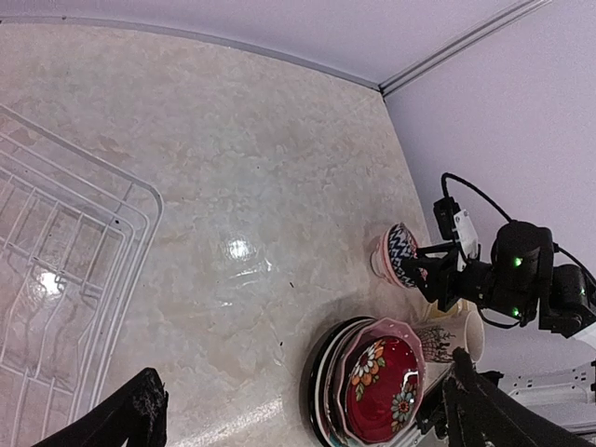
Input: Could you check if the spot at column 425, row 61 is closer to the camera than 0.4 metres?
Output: no
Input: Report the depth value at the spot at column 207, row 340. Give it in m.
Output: Depth: 0.351 metres.
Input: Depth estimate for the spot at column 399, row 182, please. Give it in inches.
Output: About 28.3 inches.
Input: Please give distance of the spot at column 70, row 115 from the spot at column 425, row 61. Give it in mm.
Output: They're about 799 millimetres apart.
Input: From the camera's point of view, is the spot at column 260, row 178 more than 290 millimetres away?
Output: yes
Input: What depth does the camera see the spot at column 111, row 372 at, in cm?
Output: Around 27.3 centimetres.
